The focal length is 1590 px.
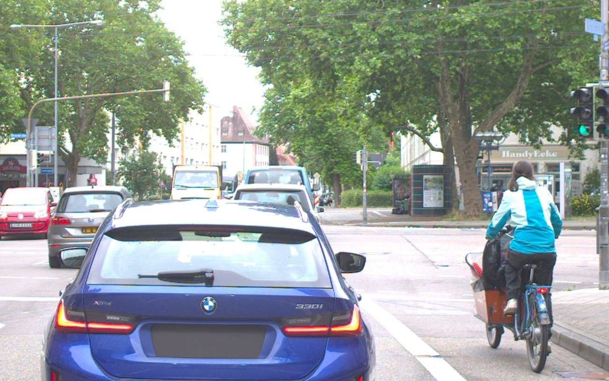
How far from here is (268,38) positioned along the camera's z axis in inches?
2725

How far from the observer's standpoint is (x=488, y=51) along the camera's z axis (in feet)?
216

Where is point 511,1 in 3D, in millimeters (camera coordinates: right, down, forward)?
(8888, -8038, 68552)

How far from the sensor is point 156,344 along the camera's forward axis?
7776 millimetres

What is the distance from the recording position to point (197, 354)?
25.5 ft

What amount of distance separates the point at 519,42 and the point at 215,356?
58.8 metres

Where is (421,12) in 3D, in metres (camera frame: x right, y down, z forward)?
(4.89, -7.37, 66.54)

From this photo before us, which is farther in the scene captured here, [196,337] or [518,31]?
[518,31]

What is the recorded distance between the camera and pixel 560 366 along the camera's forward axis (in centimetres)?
1313

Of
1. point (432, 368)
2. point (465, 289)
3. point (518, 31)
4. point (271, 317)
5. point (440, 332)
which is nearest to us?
point (271, 317)

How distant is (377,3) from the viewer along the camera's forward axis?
69.5 metres

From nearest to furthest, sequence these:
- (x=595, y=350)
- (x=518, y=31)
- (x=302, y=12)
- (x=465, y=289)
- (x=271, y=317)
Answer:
(x=271, y=317) < (x=595, y=350) < (x=465, y=289) < (x=518, y=31) < (x=302, y=12)

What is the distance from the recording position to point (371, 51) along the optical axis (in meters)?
65.6

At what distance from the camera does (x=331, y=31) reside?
219 ft

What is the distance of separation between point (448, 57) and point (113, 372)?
196ft

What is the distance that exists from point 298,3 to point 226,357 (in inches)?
2418

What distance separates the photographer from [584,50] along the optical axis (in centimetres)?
7033

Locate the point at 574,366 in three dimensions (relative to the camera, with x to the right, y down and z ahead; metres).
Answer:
(2.42, 1.57, 14.28)

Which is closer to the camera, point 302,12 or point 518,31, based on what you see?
point 518,31

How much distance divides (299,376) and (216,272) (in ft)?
2.14

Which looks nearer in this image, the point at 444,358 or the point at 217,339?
the point at 217,339

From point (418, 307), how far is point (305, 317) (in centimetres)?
1367

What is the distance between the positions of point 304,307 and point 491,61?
61.4 meters
